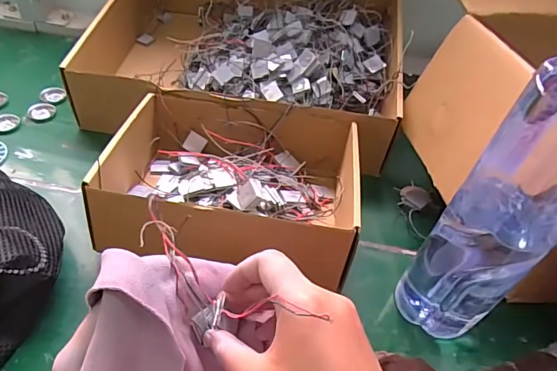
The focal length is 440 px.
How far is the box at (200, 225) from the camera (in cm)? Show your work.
Endpoints: (83, 178), (360, 225)
Physical size ~ 25.3 cm
Apparent size = sqrt((360 - 83)**2 + (225 - 178)**2) = 281 px
Distance = focal length * physical size / apparent size = 440 * 25.3 / 281 = 39.6 cm
